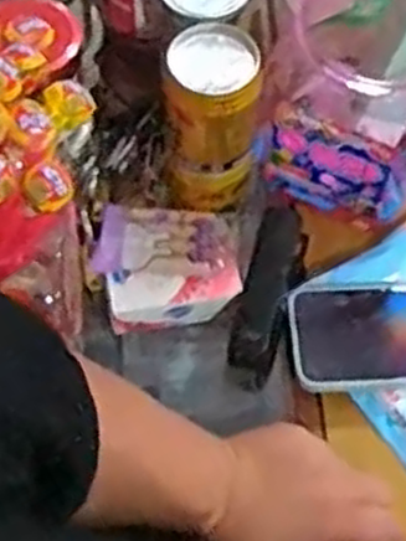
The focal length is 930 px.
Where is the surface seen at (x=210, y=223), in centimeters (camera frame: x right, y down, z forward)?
(0.5, -3.5, 69.6)

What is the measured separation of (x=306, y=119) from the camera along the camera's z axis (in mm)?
658

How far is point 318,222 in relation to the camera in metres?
0.726

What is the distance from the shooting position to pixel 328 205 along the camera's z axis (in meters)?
0.726

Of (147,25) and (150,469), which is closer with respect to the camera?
(150,469)

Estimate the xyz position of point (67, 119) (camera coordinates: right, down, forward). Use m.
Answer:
(-0.071, -0.079, 0.488)

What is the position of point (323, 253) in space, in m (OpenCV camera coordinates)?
(0.093, -0.013, 0.725)

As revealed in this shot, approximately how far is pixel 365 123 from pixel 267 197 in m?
0.096

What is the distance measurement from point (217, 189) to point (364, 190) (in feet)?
0.351

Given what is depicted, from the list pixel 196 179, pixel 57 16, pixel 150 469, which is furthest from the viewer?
pixel 196 179

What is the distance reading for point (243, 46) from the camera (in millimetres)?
602

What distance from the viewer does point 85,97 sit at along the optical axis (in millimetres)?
484

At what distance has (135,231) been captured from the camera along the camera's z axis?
68.4 centimetres

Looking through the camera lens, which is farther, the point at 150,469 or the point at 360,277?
the point at 360,277

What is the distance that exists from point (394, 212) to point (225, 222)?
0.431ft

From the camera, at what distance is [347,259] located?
717 mm

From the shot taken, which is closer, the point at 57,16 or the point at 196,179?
the point at 57,16

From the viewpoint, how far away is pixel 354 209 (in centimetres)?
71.6

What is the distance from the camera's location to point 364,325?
68.3 cm

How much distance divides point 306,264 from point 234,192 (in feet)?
0.272

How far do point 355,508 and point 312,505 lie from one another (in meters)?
0.027

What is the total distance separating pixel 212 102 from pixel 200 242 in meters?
0.116

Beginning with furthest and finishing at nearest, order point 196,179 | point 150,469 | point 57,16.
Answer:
1. point 196,179
2. point 57,16
3. point 150,469
